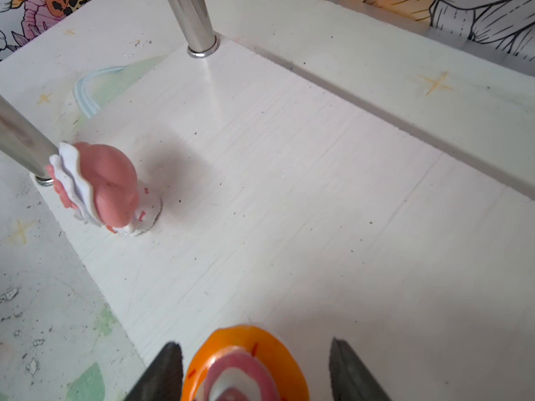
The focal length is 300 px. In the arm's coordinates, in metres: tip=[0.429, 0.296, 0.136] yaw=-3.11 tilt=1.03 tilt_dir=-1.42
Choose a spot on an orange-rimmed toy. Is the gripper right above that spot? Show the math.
Orange-rimmed toy: at (242, 381)
Where the gripper would land: (256, 360)
Gap right in the picture ≈ -0.004 m
Gap up in the picture ≈ -0.006 m
Picture right, in the arm's axes = (cos(yaw), sin(yaw)) = (cos(-3.11), sin(-3.11)) = (-1.000, -0.032)
Picture up, in the arm's axes = (-sin(yaw), cos(yaw)) = (0.032, -1.000)
Move = gap right × picture right + gap up × picture up = -0.004 × (-1.000, -0.032) + (-0.006) × (0.032, -1.000) = (0.004, 0.006) m
New position = tip + move = (0.429, 0.296) + (0.004, 0.006) = (0.433, 0.302) m
Length of the move = √(0.004² + 0.006²) = 0.007 m
Lined up (within 0.02 m)? 0.007 < 0.02, so yes
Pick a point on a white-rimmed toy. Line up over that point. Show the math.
White-rimmed toy: at (101, 187)
Where the gripper would land: (256, 360)
Gap right in the picture ≈ -0.079 m
Gap up in the picture ≈ 0.073 m
Picture right, in the arm's axes = (cos(yaw), sin(yaw)) = (cos(-3.11), sin(-3.11)) = (-1.000, -0.032)
Picture up, in the arm's axes = (-sin(yaw), cos(yaw)) = (0.032, -1.000)
Move = gap right × picture right + gap up × picture up = -0.079 × (-1.000, -0.032) + 0.073 × (0.032, -1.000) = (0.081, -0.070) m
New position = tip + move = (0.429, 0.296) + (0.081, -0.070) = (0.510, 0.226) m
Length of the move = √(0.081² + (-0.070)²) = 0.107 m
Lined up already (within 0.02 m)? 0.107 ≥ 0.02, so no
